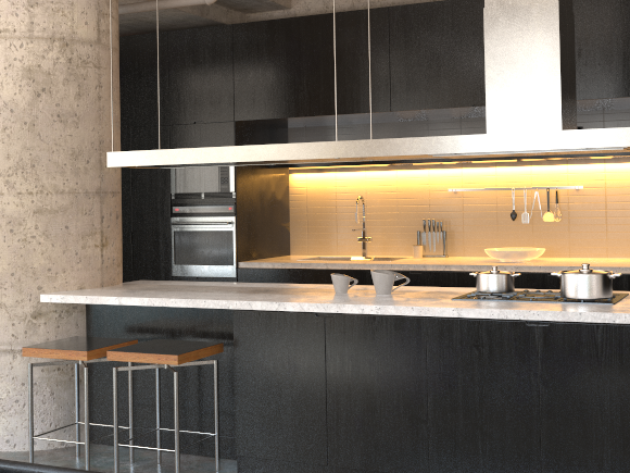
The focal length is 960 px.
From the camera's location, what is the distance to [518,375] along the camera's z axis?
4.53 m

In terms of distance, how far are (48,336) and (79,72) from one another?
1638 millimetres

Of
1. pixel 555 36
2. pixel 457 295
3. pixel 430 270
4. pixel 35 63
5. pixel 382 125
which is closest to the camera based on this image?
pixel 555 36

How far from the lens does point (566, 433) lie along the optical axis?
445 cm

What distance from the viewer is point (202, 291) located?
5.72 m

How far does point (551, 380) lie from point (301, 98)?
416cm

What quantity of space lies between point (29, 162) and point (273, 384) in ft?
6.84

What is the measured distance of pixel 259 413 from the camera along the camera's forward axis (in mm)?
5147

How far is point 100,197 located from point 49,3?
1240 millimetres

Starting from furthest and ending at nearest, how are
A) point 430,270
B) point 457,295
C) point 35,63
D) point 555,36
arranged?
point 430,270, point 35,63, point 457,295, point 555,36

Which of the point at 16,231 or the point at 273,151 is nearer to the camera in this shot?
the point at 273,151

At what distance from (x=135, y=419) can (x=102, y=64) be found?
87.7 inches

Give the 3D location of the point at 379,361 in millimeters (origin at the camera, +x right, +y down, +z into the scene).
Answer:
(321, 617, 4833)

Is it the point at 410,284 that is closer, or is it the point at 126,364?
the point at 126,364

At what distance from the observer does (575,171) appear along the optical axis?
8058mm

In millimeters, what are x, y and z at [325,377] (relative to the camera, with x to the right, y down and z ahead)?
(53, 717, 4968)

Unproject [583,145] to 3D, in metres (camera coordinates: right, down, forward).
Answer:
(1.28, -0.43, 4.56)

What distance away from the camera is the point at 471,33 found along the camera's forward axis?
7.35 metres

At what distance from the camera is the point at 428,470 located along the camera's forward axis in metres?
4.75

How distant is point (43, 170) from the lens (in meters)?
5.87

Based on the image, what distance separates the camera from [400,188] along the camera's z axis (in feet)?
28.7

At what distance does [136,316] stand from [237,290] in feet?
2.16

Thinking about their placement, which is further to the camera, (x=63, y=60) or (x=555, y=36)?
(x=63, y=60)
